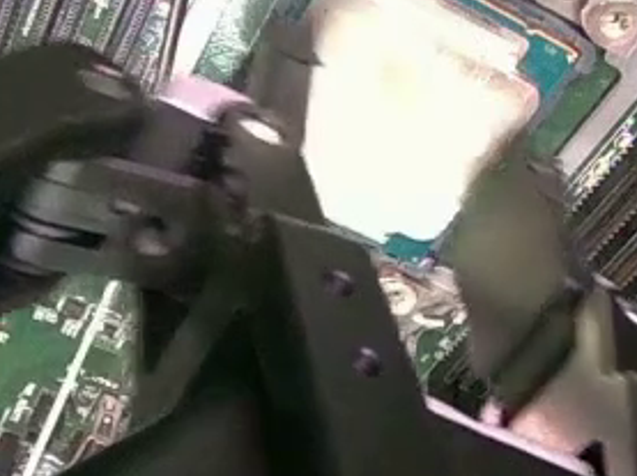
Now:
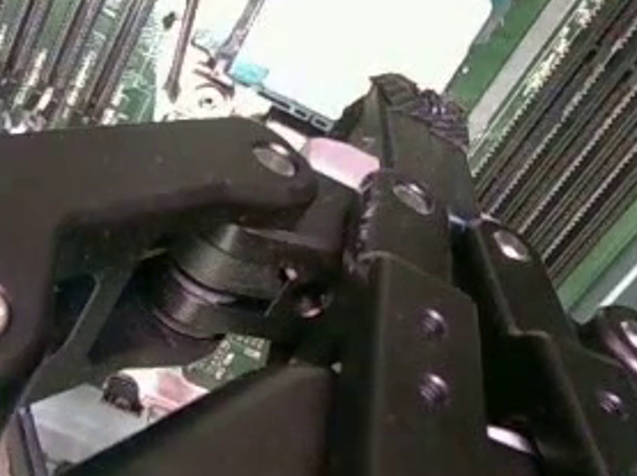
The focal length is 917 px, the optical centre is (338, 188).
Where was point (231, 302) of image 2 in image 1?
on the gripper
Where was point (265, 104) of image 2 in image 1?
hidden
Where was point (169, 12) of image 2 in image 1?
hidden
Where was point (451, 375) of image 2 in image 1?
on the gripper
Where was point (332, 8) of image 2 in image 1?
[336, 98]
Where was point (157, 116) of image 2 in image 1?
hidden
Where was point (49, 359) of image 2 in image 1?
on the gripper
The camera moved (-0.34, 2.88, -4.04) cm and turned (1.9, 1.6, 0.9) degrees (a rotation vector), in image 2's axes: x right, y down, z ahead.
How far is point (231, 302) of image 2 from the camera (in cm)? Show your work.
In image 1: it moves with the camera, so can't triangulate
Depth by eye ≈ 10.9 cm
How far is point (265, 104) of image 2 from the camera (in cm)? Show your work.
In image 1: hidden, so can't triangulate
Depth by eye ≈ 21.3 cm
